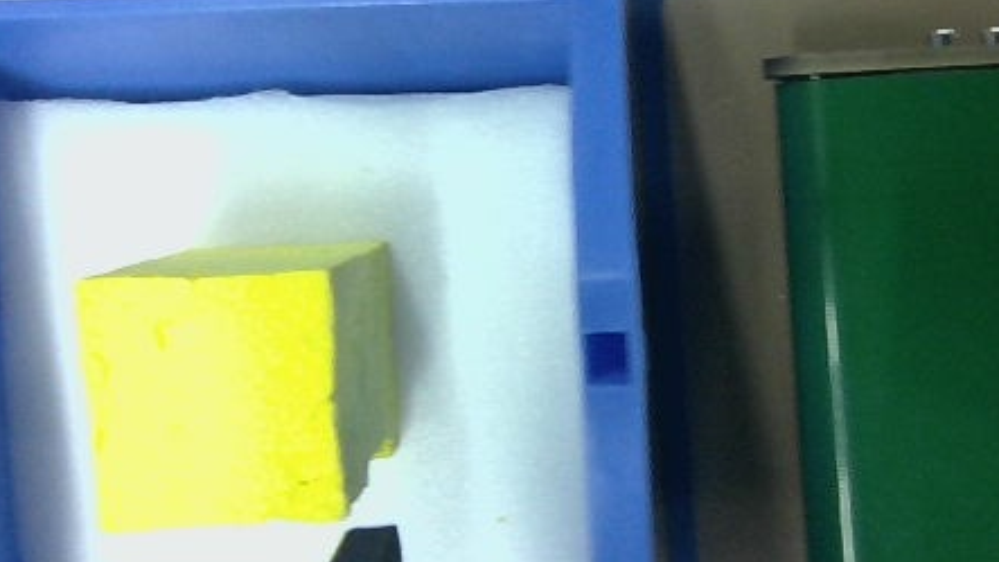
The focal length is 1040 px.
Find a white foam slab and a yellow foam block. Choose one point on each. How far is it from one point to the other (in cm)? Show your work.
White foam slab: at (458, 181), depth ≈ 30.1 cm
Yellow foam block: at (237, 364), depth ≈ 24.0 cm
Offset across the image ≈ 5.8 cm
Depth offset = 30.1 − 24.0 = 6.1 cm
Straight-line distance = √(offset across the image² + depth offset²) = √(5.8² + 6.1²) = 8.4 cm
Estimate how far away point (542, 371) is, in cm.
30.2
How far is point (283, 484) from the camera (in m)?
0.241
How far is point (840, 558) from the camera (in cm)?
26.5
